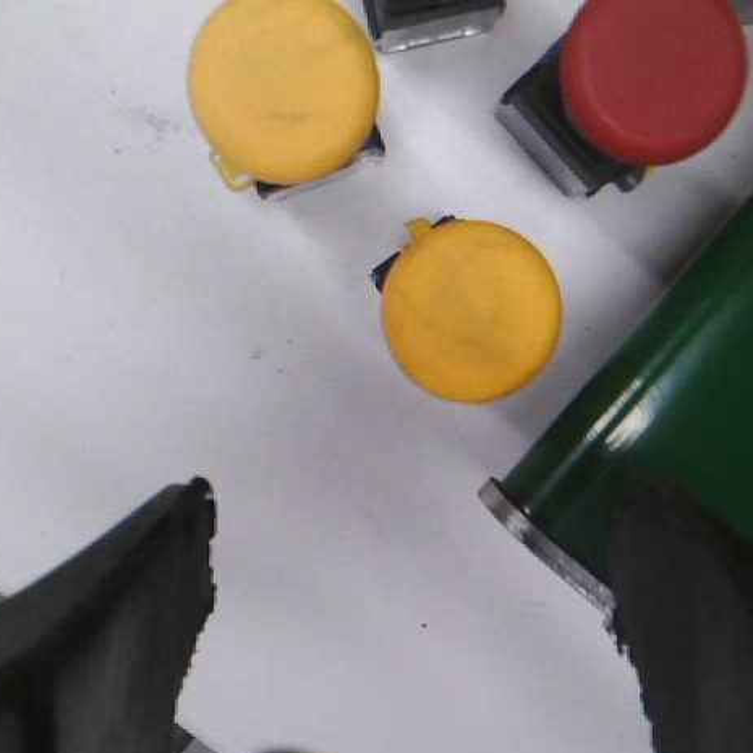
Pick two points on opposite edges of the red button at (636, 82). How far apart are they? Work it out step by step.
Physical span ≈ 3.7 cm
Opposite edges: (561, 82), (745, 82)
Span in pixels = 745 − 561 = 184 px
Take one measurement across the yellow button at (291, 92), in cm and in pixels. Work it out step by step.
Physical span ≈ 3.7 cm
Opposite edges: (190, 92), (378, 92)
Span in pixels = 378 − 190 = 188 px
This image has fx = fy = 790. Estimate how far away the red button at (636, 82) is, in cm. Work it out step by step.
Depth = focal length × physical span ÷ span in pixels = 790 × 3.7 ÷ 184 = 15.9 cm
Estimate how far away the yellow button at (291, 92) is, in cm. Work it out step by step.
Depth = focal length × physical span ÷ span in pixels = 790 × 3.7 ÷ 188 = 15.5 cm
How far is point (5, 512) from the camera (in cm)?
23.9
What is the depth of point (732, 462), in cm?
17.6
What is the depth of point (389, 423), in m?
0.243
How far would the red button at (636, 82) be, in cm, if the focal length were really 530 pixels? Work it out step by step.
Depth = focal length × physical span ÷ span in pixels = 530 × 3.7 ÷ 184 = 10.7 cm
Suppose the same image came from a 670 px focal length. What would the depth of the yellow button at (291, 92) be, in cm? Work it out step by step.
Depth = focal length × physical span ÷ span in pixels = 670 × 3.7 ÷ 188 = 13.2 cm
